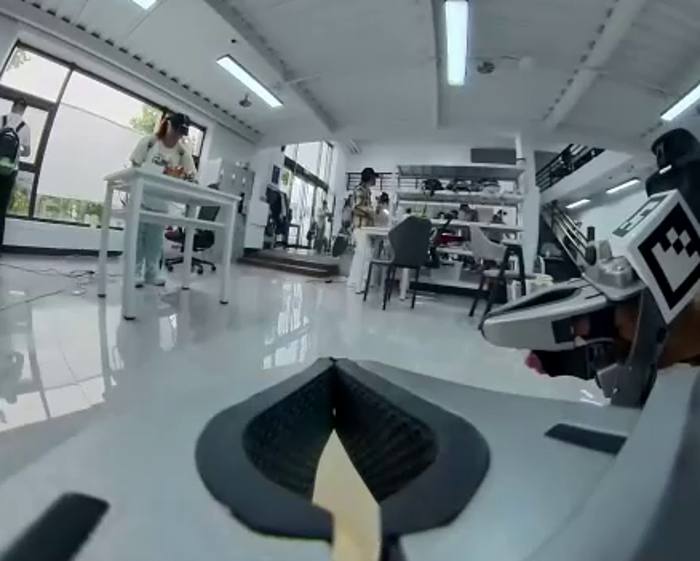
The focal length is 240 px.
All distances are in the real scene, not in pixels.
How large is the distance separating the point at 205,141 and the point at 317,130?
2.20 meters

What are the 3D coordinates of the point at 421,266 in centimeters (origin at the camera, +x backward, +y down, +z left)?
(-212.8, -12.0, -63.6)

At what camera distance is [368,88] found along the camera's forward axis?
2833 mm

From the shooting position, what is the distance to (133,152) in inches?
51.04

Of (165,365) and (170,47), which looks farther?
(170,47)

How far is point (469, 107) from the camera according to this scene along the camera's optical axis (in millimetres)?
3007

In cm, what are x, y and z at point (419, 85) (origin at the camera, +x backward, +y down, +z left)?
(-264.9, -266.5, -103.5)

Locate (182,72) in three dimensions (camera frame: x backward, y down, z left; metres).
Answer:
(-2.261, -3.014, 2.470)

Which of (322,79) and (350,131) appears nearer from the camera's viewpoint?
(322,79)

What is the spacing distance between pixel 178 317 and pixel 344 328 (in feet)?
3.26

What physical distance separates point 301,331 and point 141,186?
1169 millimetres

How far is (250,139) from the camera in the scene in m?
4.30

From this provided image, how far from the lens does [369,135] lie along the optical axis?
3857 millimetres

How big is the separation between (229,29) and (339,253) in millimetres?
3103

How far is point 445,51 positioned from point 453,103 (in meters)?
1.24

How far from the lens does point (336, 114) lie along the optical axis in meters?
3.62

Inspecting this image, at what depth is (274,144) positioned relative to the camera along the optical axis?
445.1 centimetres

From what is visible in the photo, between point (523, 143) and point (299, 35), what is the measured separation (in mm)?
3611

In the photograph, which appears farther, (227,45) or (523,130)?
(523,130)

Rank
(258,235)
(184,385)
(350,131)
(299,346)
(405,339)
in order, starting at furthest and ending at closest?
(258,235)
(350,131)
(405,339)
(299,346)
(184,385)

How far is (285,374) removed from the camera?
88.2cm

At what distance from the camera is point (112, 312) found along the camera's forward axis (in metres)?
0.98

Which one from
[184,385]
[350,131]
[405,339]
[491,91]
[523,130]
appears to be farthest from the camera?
[350,131]
